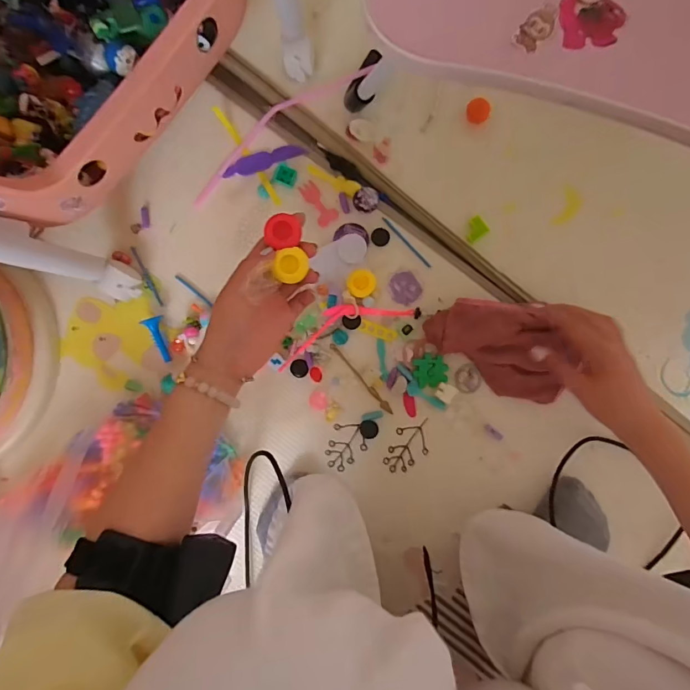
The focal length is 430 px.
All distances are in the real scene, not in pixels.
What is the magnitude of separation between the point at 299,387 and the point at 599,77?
1.361 ft

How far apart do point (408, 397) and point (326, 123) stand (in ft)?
1.08

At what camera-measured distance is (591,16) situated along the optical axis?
8.87 inches

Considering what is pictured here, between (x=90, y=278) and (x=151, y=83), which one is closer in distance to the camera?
(x=151, y=83)

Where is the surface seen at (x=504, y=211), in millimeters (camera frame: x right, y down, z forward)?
(189, -159, 494)

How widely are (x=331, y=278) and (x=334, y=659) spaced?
37.8 centimetres

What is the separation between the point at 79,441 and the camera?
1.550 feet

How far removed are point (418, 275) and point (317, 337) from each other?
13.7cm

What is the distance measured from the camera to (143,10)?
36.1 cm

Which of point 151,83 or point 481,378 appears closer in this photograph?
point 151,83

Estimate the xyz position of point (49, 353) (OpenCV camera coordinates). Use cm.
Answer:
(-34.6, 0.9, 51.4)

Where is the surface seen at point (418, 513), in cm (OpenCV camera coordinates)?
(8.5, 19.2, 49.8)

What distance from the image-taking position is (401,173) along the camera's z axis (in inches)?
19.24

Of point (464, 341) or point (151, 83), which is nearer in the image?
point (151, 83)

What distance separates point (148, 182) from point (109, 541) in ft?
1.26

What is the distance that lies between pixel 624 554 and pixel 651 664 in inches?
12.66

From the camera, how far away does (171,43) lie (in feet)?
1.12

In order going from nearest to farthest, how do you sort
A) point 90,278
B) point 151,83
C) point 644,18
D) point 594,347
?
point 644,18, point 151,83, point 594,347, point 90,278

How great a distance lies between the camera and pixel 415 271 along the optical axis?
48.8cm

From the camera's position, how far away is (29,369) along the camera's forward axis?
0.50 meters

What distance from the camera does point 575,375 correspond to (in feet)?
1.34

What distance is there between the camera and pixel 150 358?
506 mm

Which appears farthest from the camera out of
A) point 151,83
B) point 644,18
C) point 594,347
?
point 594,347
